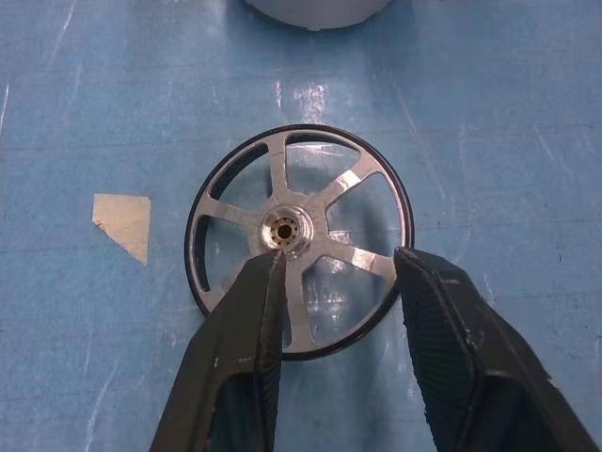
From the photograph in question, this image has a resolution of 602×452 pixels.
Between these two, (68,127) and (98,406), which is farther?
(68,127)

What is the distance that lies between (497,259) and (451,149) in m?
0.053

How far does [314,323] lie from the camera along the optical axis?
0.147 metres

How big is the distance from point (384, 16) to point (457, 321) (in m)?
0.171

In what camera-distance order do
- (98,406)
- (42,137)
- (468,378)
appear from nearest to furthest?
(468,378) → (98,406) → (42,137)

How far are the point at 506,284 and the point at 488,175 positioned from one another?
0.049 metres

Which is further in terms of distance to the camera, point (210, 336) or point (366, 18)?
point (366, 18)

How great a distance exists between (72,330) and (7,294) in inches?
1.29

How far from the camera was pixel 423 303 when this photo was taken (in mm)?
81

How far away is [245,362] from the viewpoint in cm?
6.3

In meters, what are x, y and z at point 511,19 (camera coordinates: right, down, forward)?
(0.108, -0.107, 0.186)

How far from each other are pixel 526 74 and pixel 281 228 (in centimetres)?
14.8

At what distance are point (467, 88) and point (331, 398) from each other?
0.503 ft

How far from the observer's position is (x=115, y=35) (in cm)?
17.9

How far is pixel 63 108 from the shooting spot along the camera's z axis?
169mm

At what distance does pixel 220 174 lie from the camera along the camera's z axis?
0.466ft

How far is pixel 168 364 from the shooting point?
0.144m

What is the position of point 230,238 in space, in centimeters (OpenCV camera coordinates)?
(-2.9, 0.5, 15.4)

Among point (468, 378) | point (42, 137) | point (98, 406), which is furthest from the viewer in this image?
point (42, 137)

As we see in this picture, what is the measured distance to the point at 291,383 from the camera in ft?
0.469

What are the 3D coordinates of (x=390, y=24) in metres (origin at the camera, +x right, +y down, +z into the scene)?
(0.045, -0.103, 0.184)

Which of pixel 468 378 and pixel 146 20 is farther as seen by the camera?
pixel 146 20

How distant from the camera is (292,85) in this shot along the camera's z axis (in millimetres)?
174
